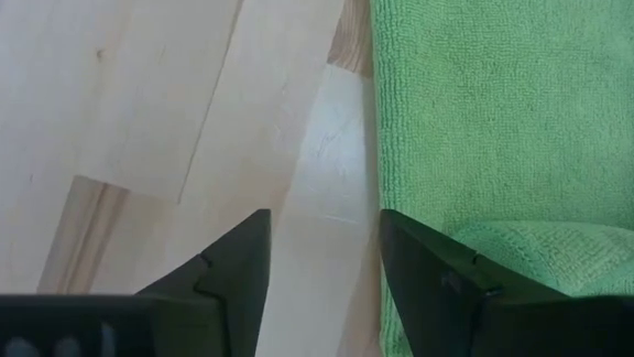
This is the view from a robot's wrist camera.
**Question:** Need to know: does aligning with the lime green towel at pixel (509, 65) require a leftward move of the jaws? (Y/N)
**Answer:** N

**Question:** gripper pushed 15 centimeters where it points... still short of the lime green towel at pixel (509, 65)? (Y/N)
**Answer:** N

